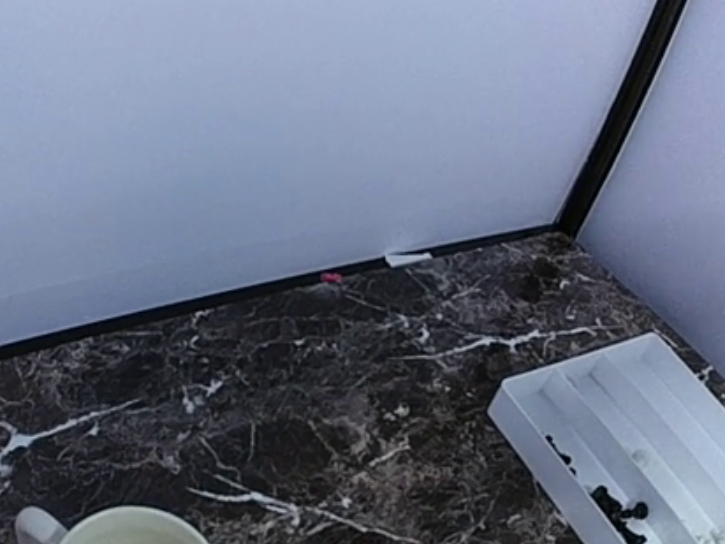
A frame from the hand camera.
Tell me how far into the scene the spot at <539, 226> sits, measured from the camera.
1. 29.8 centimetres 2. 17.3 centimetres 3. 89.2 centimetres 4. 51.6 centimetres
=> 3. 89.2 centimetres
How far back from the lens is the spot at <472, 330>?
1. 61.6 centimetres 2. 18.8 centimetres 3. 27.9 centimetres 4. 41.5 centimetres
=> 1. 61.6 centimetres
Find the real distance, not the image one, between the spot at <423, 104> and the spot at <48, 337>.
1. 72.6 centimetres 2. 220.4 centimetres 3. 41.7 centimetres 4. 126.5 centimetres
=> 3. 41.7 centimetres
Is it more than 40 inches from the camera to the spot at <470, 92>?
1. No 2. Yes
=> 1. No
